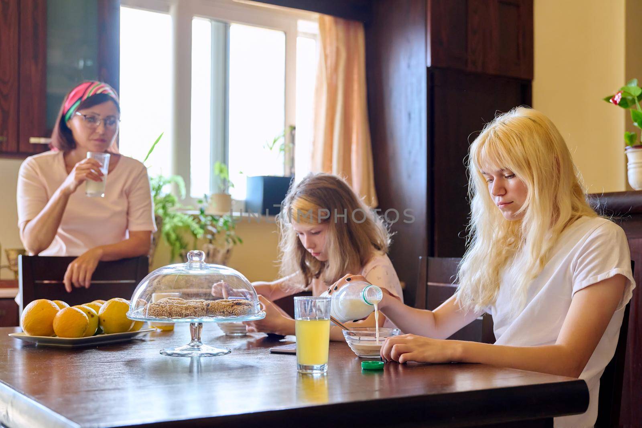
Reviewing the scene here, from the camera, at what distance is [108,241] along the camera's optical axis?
97.1 inches

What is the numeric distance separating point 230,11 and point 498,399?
3.36 metres

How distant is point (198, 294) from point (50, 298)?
2.87ft

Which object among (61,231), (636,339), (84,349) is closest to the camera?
(84,349)

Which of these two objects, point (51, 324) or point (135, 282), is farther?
point (135, 282)

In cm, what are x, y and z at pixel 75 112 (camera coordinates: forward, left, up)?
(252, 93, 38)

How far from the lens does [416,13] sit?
12.3ft

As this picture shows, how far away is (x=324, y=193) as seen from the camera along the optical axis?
6.93 ft

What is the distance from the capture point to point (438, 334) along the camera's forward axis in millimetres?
1619

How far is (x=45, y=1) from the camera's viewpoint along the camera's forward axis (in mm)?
2996

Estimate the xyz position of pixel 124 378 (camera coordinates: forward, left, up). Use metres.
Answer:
(0.98, 0.29, -0.24)

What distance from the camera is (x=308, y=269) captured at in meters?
2.24

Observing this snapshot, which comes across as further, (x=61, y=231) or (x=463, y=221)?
(x=463, y=221)

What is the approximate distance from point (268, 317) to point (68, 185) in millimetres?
1029

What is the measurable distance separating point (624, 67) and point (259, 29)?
6.93 ft

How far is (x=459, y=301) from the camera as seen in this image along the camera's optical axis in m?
1.61

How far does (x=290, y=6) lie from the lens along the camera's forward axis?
3.80 meters

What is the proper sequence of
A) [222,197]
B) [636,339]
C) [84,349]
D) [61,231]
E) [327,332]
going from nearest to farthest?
[327,332], [84,349], [636,339], [61,231], [222,197]

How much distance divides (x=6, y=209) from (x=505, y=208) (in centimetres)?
254

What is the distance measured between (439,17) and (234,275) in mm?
2749

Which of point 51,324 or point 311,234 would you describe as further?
point 311,234

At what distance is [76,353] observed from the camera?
4.24ft

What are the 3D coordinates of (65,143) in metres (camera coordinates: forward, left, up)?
(2.52, 0.97, 0.27)
